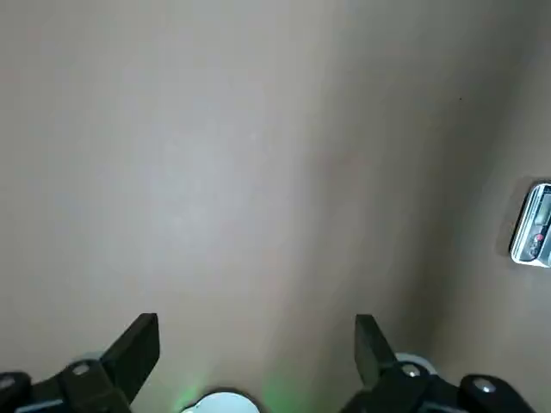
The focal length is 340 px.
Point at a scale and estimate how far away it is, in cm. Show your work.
Location: (535, 224)
Edges: (529, 190), (529, 265)
Span in pixels = 265 - 190 = 75 px
Physical span ≈ 13.8 cm
Distance from the camera = focal length * physical span / span in pixels = 340 * 13.8 / 75 = 62.6 cm
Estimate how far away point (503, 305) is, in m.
0.643
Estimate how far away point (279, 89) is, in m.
0.541
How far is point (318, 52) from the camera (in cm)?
52.8
